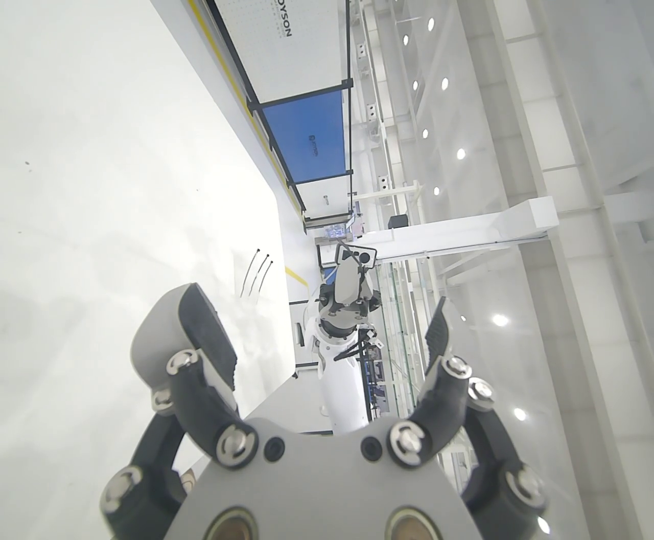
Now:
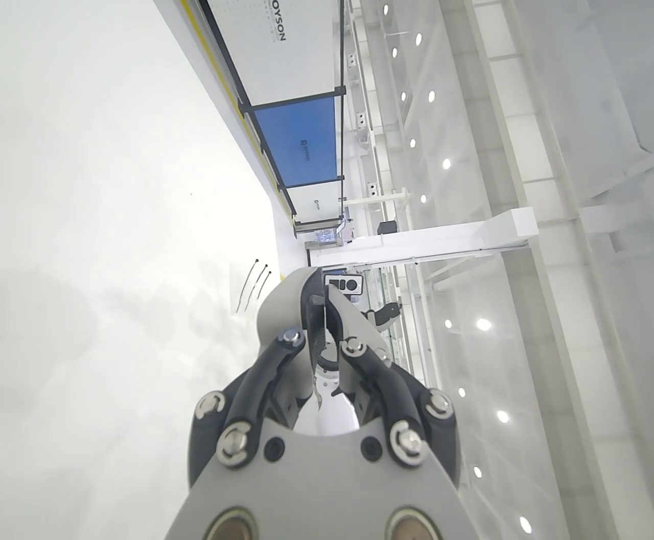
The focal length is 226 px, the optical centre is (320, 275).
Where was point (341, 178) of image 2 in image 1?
[350, 172]
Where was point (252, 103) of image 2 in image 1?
[260, 101]
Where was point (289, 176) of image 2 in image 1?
[298, 172]
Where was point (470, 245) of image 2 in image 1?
[485, 238]
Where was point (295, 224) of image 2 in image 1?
[305, 220]
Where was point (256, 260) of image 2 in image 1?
[258, 249]
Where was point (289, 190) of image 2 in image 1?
[298, 186]
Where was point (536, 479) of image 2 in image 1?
[554, 478]
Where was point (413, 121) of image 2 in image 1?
[426, 111]
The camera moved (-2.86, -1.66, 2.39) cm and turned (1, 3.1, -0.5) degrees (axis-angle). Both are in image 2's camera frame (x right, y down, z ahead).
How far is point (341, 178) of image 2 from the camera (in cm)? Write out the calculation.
Match in image 1: (350, 172)
Lens distortion: small
With the camera's turn undone = (350, 172) rotated by (-1, -3.1, 0.5) degrees = (338, 178)
Disparity in x = 338 - 341 = -3 px, too small to triangulate
Depth ≈ 235.9 cm
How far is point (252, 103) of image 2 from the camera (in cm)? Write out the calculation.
Match in image 1: (260, 101)
Lens distortion: small
With the camera's turn undone = (260, 101) rotated by (-1, -3.1, 0.5) degrees = (249, 104)
Disparity in x = 249 - 252 = -3 px, too small to triangulate
Depth ≈ 155.7 cm
